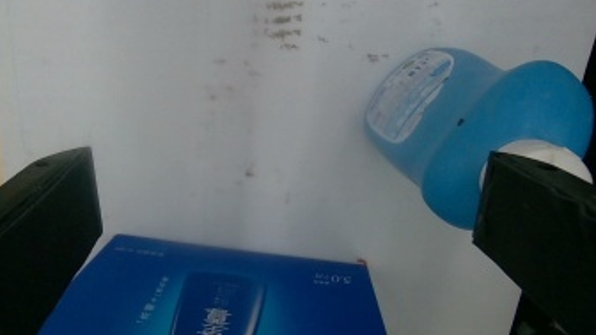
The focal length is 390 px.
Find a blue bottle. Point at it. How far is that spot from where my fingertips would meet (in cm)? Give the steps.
Where the fingertips would meet: at (279, 158), depth: about 11.4 cm
Blue bottle: at (454, 110), depth: about 18.7 cm
Forward = object depth - fingertip depth = 18.7 - 11.4 = 7.3 cm
Right of the fingertips: about 9.2 cm
Down from the fingertips: about -1.8 cm
Straight-line distance = sqrt(forward^2 + right^2 + down^2) = sqrt(7.3^2 + 9.2^2 + (-1.8)^2) = 11.9 cm
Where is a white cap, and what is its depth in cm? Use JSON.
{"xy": [543, 149], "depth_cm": 12.7}
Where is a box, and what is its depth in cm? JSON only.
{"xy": [169, 293], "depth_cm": 30.3}
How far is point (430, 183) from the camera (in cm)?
17.4
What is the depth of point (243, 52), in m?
0.32
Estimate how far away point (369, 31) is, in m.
0.31
